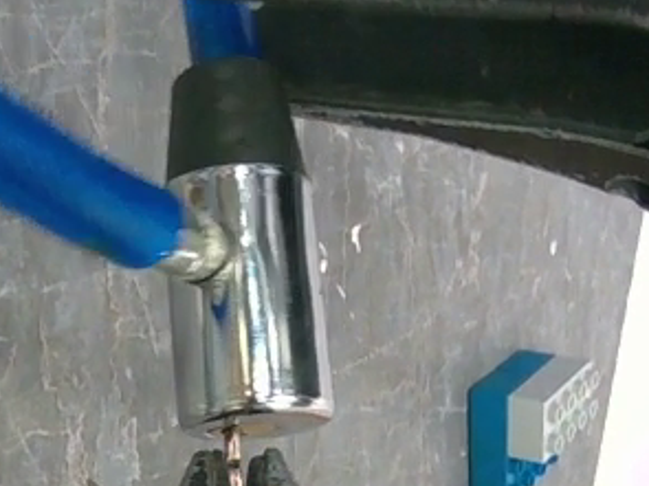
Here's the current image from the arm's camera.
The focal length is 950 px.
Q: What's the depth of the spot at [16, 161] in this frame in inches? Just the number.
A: 4.3
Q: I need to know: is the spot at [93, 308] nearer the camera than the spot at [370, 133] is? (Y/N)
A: Y
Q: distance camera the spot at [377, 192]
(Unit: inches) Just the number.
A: 15.1
